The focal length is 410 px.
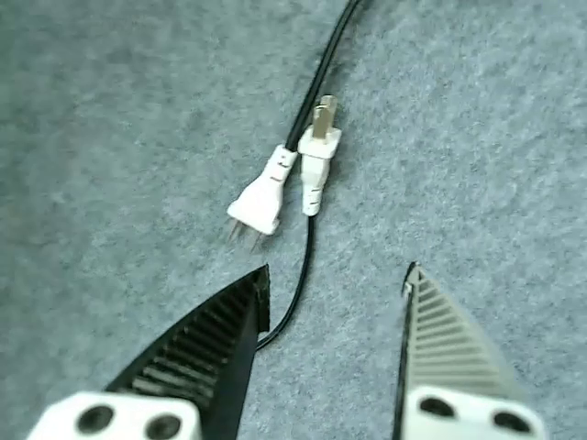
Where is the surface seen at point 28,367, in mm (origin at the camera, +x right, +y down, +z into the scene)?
(-165, 91, 258)

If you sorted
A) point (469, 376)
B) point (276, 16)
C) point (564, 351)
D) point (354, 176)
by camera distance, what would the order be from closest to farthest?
point (469, 376), point (276, 16), point (354, 176), point (564, 351)

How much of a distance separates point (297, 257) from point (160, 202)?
7.4cm

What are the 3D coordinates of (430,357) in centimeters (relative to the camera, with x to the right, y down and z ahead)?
(3.0, 3.0, 8.9)

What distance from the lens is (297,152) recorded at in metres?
0.187

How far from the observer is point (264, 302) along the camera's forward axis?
0.403ft

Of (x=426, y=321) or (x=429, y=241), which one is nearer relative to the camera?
(x=426, y=321)

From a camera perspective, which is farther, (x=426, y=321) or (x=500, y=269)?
(x=500, y=269)

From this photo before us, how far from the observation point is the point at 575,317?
0.208 metres

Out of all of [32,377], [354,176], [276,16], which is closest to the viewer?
[276,16]

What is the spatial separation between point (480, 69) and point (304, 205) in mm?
91

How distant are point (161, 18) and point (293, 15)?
5.5 cm

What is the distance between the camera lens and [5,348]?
254mm

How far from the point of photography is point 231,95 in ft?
0.597

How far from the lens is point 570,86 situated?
0.167m

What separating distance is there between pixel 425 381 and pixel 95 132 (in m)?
0.180

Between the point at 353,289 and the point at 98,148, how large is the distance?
0.144 metres

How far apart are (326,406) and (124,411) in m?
0.198

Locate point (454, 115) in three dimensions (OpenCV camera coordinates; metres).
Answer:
(0.068, -0.044, 0.176)

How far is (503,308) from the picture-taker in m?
0.210

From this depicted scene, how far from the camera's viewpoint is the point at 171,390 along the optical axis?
8.2cm

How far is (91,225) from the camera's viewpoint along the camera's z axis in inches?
8.46

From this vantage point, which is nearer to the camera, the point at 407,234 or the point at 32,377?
the point at 407,234
